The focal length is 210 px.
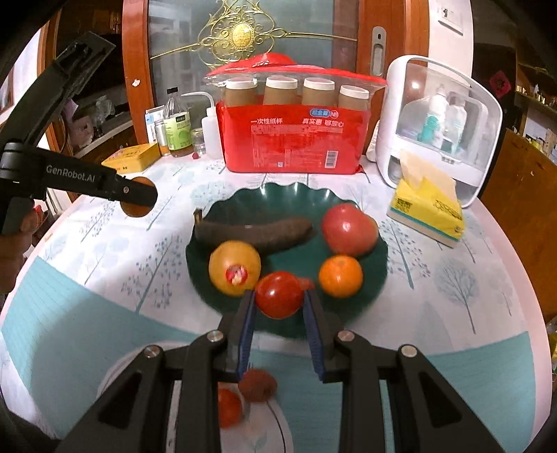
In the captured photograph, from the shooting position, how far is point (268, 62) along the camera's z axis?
0.280 meters

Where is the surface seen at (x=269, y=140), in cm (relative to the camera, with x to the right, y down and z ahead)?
(-1.8, -18.1, 35.9)

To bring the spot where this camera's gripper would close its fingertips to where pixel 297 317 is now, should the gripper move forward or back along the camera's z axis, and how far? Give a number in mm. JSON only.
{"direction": "forward", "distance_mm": 63}

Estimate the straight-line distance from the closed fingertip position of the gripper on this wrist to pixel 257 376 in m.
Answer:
0.074

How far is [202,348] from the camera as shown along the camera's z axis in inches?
2.58

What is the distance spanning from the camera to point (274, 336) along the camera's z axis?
19.1 centimetres

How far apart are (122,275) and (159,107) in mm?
552

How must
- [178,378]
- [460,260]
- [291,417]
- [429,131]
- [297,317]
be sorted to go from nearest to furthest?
[178,378] → [291,417] → [297,317] → [460,260] → [429,131]

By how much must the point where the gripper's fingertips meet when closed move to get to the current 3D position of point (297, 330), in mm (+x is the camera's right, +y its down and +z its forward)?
(15, 44, 46)

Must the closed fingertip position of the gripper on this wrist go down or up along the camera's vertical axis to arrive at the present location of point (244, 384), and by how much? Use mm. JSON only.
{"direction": "down", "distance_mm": 76}

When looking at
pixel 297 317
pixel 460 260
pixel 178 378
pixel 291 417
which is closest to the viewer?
pixel 178 378

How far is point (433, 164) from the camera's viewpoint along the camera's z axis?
300 mm

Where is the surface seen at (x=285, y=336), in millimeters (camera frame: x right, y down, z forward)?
(5, 82, 168)

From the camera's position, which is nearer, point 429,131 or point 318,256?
point 318,256

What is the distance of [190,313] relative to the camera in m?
0.204

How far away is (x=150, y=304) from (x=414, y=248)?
36.6 cm

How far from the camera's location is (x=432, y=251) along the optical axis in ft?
0.879

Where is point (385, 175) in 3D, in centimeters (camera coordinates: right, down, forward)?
(21.9, -13.3, 38.4)

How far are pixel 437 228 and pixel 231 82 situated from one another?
0.414 metres

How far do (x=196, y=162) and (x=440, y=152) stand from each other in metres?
0.542

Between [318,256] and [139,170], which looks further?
[139,170]

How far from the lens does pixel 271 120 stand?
328 millimetres

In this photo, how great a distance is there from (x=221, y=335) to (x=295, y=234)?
0.590 ft

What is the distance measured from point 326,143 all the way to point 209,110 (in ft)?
0.931

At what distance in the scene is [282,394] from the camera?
15.0cm

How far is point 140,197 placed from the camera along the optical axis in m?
0.147
